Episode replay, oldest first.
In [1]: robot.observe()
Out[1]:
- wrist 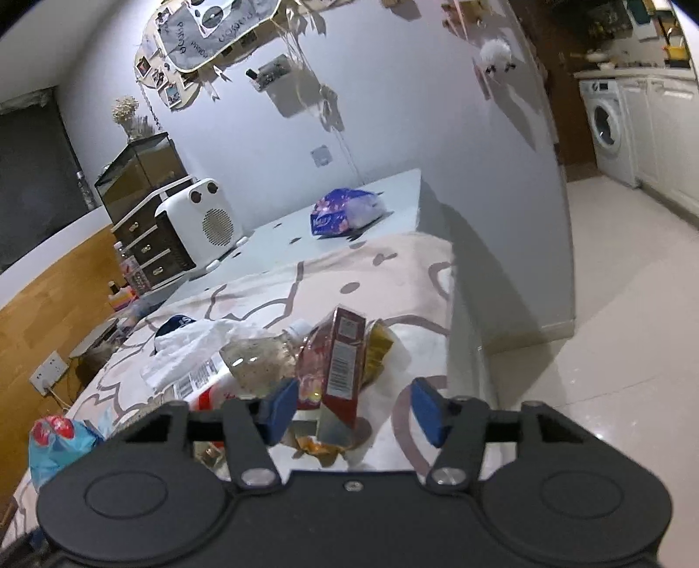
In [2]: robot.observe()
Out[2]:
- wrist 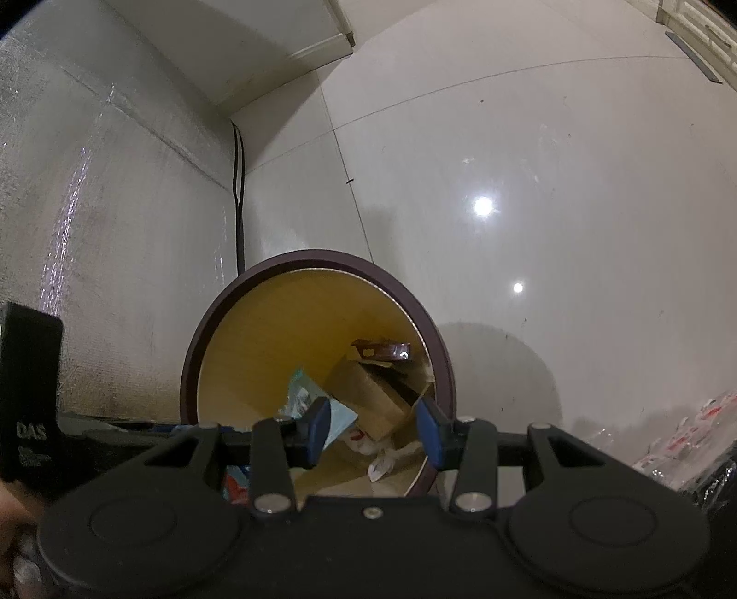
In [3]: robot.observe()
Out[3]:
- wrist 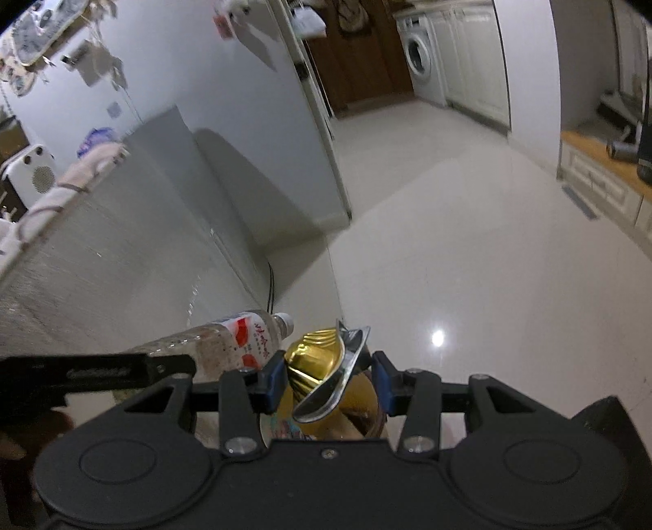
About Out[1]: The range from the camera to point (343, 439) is 179 mm.
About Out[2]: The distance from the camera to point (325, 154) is 657 mm.
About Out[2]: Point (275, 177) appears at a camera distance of 681 mm.
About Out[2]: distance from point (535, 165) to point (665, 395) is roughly 441 mm
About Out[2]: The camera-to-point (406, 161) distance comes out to 594 mm.
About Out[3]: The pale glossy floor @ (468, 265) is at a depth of 954 mm.
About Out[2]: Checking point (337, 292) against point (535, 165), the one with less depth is point (337, 292).
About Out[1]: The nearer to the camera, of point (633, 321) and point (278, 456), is point (278, 456).
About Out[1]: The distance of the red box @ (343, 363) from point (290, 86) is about 922 mm.
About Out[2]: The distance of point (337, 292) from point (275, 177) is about 478 mm.
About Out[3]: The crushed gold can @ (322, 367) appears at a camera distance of 127 mm.
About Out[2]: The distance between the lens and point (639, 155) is 456 mm.
